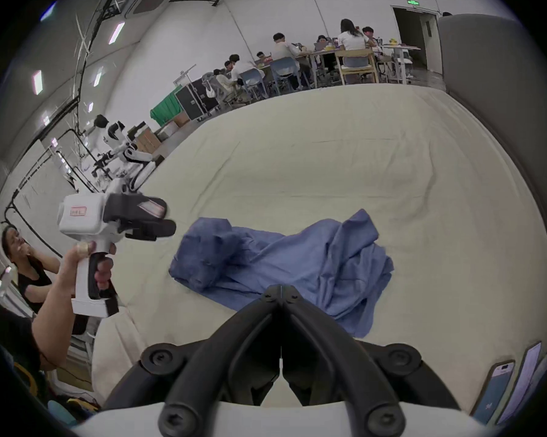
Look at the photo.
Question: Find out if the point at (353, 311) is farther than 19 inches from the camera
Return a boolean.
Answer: False

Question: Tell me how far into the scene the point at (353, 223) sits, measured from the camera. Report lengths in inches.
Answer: 9.2 inches.

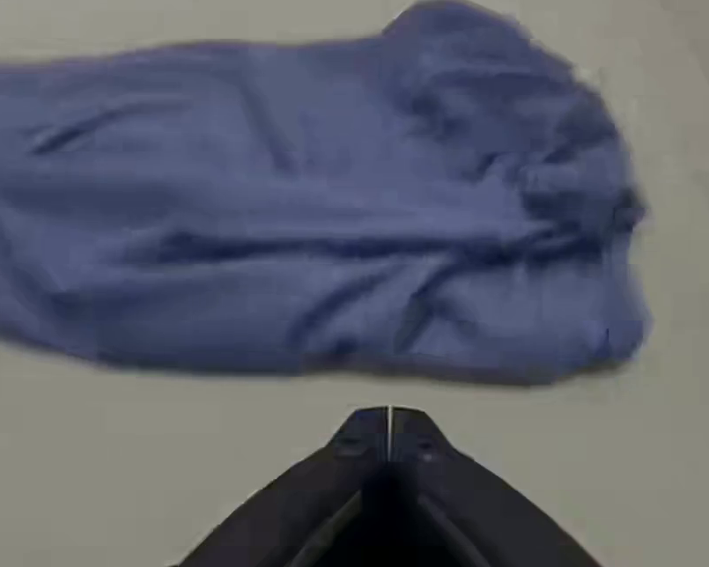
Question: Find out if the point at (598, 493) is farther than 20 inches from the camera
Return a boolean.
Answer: False

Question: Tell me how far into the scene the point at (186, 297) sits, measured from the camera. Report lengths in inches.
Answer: 10.6 inches.

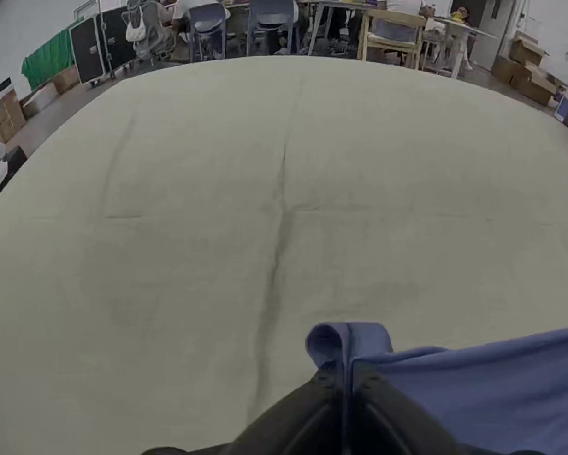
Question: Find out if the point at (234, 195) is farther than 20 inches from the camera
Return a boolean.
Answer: False

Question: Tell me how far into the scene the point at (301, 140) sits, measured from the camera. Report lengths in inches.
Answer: 15.2 inches.

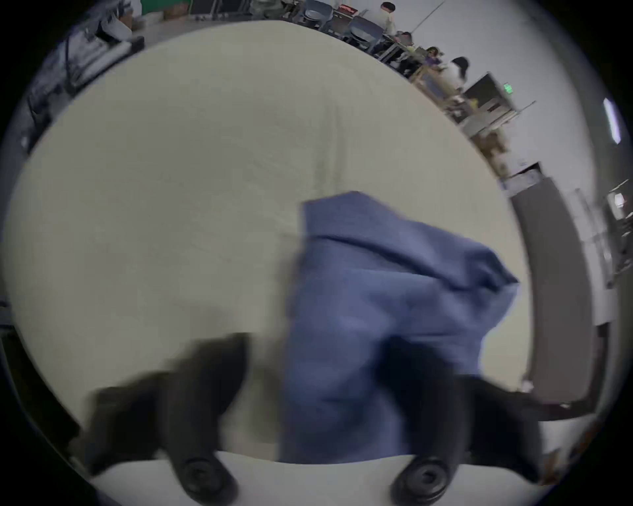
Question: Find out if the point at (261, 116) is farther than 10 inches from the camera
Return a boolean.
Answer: False

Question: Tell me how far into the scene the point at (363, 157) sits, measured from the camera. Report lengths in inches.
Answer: 8.5 inches.

